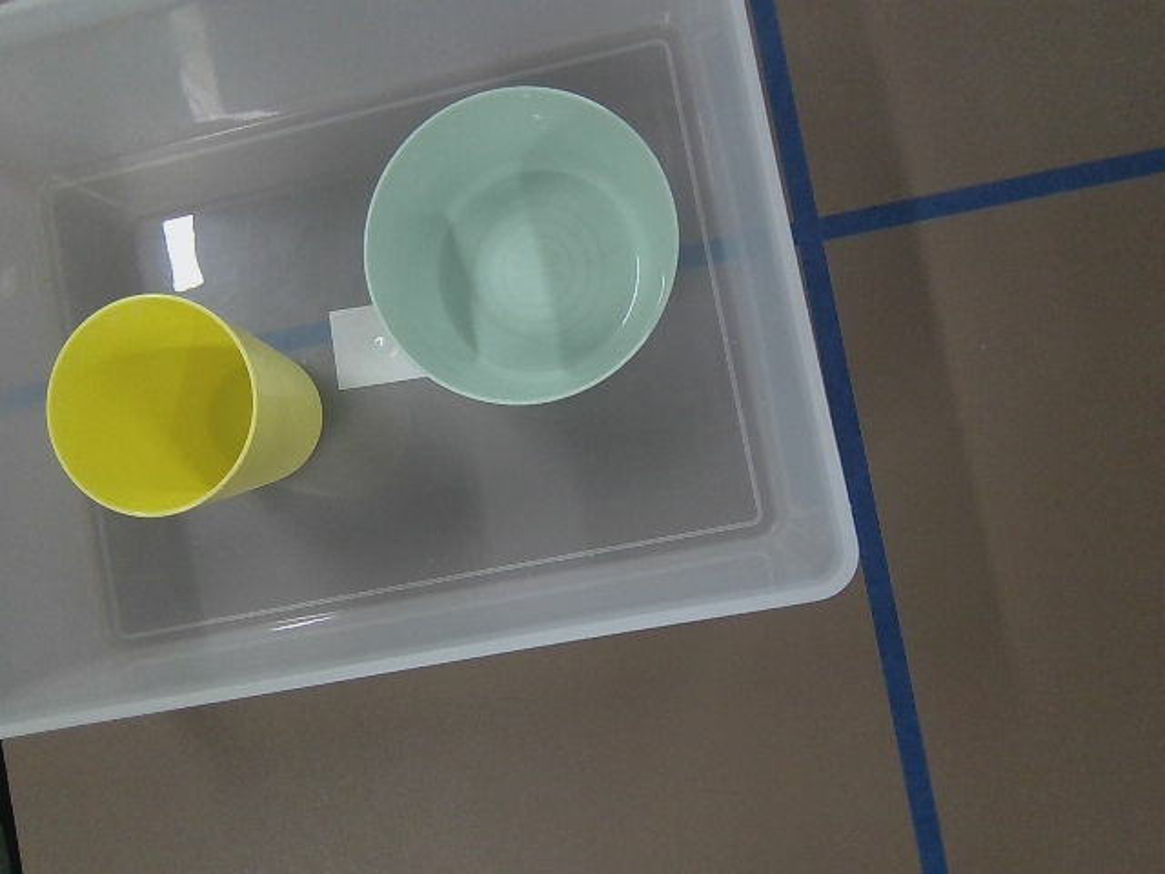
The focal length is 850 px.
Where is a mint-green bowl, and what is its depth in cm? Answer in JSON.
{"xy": [523, 246], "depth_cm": 36.2}
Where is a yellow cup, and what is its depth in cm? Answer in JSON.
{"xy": [155, 405], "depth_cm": 33.6}
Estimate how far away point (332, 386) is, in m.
0.37
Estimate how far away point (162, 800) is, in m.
0.37
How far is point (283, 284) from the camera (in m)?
0.38
